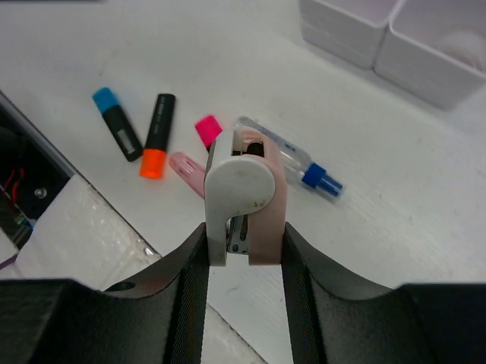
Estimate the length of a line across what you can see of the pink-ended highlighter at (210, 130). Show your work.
Actual size ≈ 2.6 cm
Endpoints: (200, 136), (220, 125)
Size in the image = √((220 − 200)² + (136 − 125)²) = 23 px
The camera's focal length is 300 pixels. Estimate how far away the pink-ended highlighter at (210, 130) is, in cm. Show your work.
Depth = focal length × actual size / size in the image = 300 × 2.6 / 23 = 33.9 cm
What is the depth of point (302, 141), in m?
0.324
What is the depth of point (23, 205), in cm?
37.3
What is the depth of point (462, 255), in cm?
27.1
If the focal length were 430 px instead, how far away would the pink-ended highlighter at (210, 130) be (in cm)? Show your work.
Depth = focal length × actual size / size in the image = 430 × 2.6 / 23 = 48.6 cm
